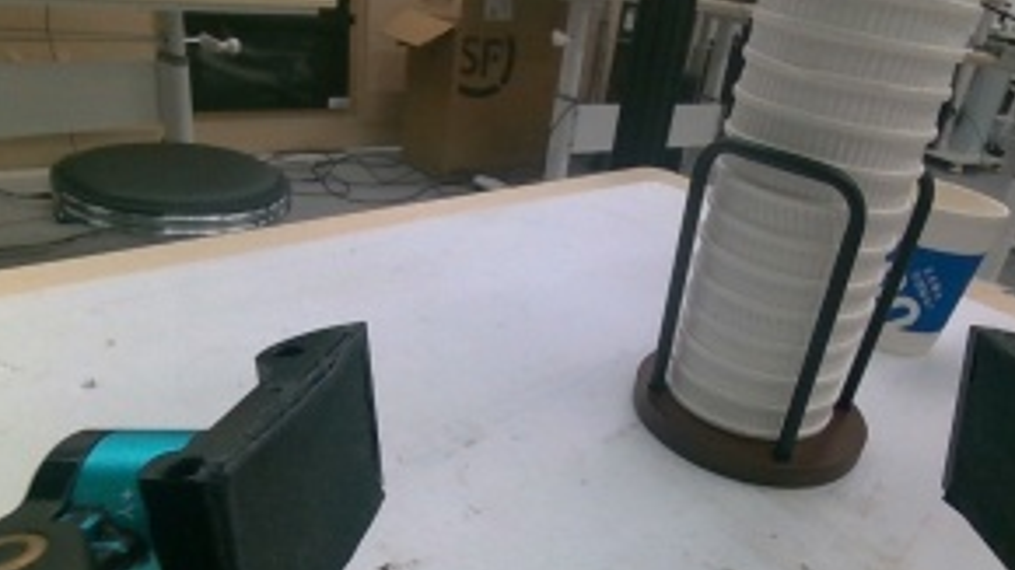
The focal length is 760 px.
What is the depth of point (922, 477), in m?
0.34
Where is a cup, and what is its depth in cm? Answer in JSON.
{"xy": [967, 215], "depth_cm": 40.3}
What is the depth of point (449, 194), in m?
2.57
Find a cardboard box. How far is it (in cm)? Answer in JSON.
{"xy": [484, 54], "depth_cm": 251.9}
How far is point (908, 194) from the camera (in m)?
0.28
